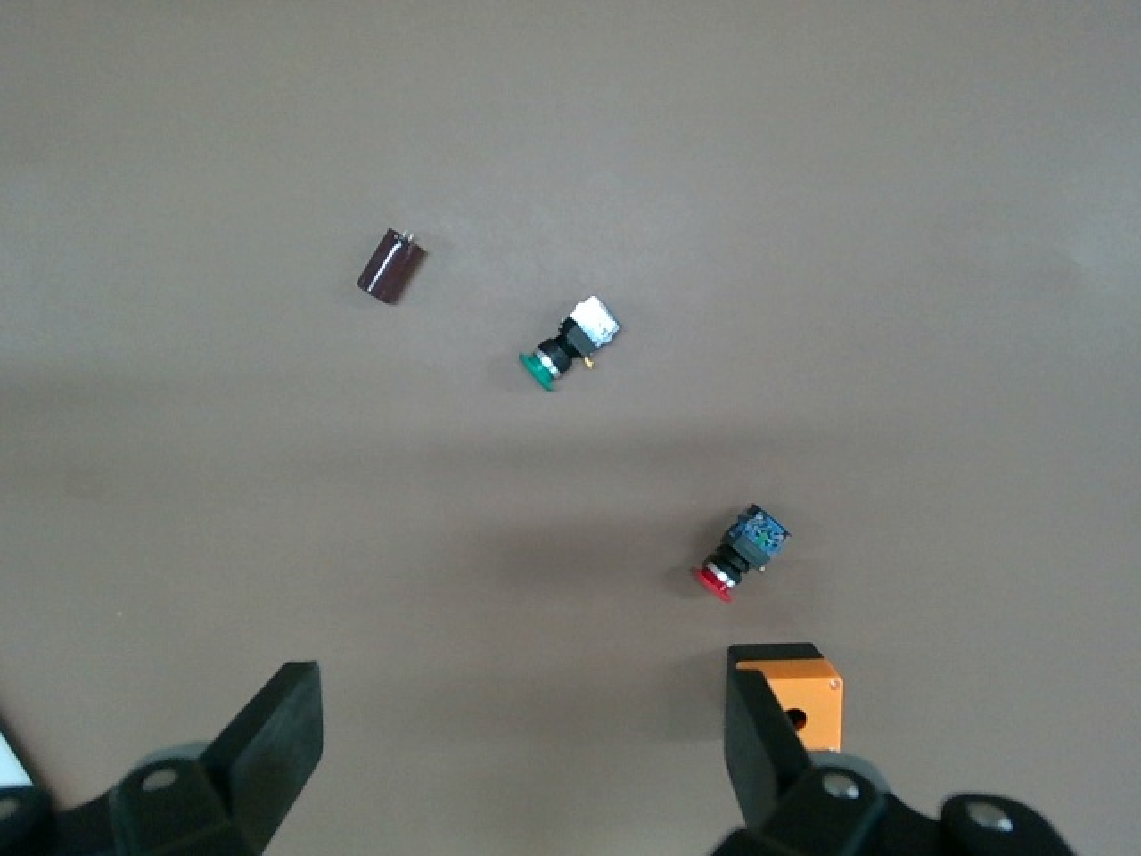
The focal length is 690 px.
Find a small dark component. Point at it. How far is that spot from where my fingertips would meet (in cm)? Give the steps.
Where the fingertips would meet: pixel (529, 682), depth ≈ 16.4 cm
Small dark component: pixel (389, 268), depth ≈ 52.4 cm
Forward = object depth − fingertip depth = 52.4 − 16.4 = 36.0 cm
Right of the fingertips ≈ -13.0 cm
Down from the fingertips ≈ -18.3 cm
Straight-line distance = √(forward² + right² + down²) = √(36.0² + (-13.0)² + (-18.3)²) = 42.4 cm
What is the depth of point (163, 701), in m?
0.60
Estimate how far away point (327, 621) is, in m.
0.59
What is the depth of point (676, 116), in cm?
53.3
